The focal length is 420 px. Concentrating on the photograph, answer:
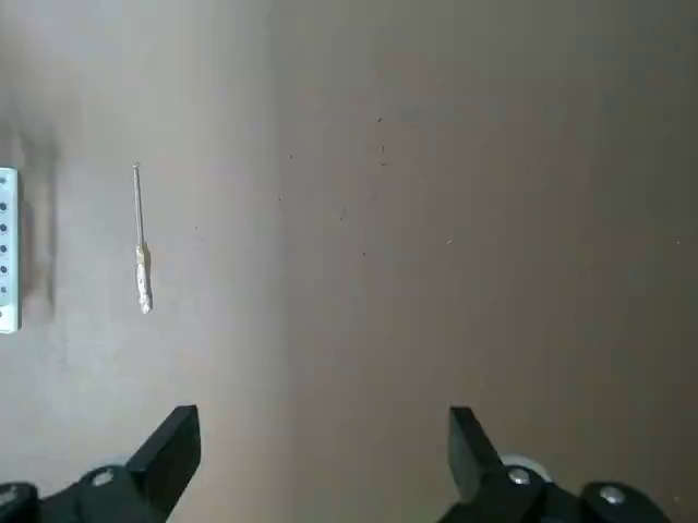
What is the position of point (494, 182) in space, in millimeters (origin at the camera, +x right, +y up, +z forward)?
(189, 106, 552)

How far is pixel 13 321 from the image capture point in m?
0.56

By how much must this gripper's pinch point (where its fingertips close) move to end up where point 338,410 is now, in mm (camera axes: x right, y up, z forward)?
(-8, -151, 434)

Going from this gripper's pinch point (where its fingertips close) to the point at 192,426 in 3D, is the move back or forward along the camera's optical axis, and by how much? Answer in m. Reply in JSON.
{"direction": "back", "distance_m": 0.021}

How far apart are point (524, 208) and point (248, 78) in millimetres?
394

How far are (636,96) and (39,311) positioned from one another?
2.746 ft

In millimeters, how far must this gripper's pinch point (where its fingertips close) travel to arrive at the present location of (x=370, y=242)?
414

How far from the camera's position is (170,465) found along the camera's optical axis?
0.12m

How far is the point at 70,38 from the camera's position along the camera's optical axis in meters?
0.52

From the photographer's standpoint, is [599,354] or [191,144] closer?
[191,144]

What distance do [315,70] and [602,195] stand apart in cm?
40.9

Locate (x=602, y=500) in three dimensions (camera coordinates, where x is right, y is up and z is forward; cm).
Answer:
(5.3, -5.0, 8.8)

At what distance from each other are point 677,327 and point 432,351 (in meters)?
0.34

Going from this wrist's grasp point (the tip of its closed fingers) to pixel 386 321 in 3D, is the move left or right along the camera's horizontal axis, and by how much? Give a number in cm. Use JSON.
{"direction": "right", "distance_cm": 5.8}

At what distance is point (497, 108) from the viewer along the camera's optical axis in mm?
540

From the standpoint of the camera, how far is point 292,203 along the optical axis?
0.55 meters

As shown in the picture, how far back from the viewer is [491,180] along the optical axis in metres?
0.55

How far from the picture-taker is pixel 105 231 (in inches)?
21.79

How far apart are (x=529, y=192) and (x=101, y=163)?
558mm

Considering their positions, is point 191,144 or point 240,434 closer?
point 191,144

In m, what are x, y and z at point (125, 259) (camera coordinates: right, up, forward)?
(-0.299, 0.005, 0.559)

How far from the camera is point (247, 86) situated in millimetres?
532

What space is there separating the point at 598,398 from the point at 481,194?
13.22 inches

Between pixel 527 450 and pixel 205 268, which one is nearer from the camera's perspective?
pixel 205 268

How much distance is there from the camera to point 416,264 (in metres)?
0.56
